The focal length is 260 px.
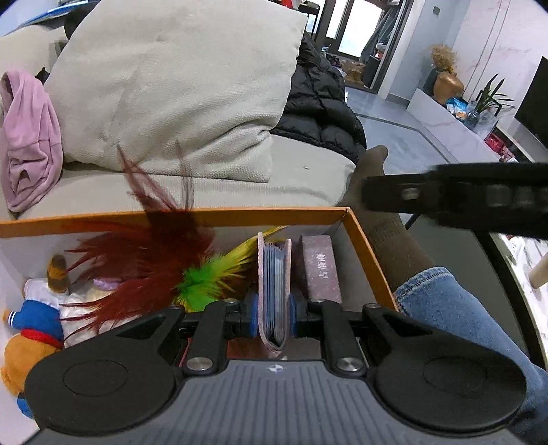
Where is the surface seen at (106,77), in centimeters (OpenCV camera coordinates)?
(-23.8, -21.4, 25.3)

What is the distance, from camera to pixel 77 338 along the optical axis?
11.7 centimetres

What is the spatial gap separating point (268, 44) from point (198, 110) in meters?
0.180

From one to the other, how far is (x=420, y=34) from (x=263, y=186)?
2.782 meters

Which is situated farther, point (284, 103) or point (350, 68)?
point (350, 68)

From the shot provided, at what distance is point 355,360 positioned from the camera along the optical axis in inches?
2.36

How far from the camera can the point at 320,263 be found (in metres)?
0.177

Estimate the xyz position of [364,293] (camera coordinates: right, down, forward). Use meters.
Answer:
(0.061, 0.044, 0.166)

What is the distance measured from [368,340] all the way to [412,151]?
6.412ft

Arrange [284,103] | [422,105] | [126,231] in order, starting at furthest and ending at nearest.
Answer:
[422,105], [284,103], [126,231]

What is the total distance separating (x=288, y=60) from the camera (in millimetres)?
365

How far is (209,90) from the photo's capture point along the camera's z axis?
30.1 centimetres

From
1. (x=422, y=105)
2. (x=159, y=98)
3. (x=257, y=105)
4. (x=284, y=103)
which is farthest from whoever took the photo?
(x=422, y=105)

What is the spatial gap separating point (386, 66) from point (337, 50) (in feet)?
3.739

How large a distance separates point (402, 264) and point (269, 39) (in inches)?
15.83

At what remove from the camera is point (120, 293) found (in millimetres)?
132

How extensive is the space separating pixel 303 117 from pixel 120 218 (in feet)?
1.368

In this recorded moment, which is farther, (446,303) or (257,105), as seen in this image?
(257,105)

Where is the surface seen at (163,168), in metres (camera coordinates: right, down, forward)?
(-0.149, -0.081, 0.312)

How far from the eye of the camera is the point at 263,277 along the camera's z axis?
0.140 meters

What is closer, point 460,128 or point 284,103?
point 284,103

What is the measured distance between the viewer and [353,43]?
285.5 centimetres

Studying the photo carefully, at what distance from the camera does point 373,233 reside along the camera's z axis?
33.3 centimetres
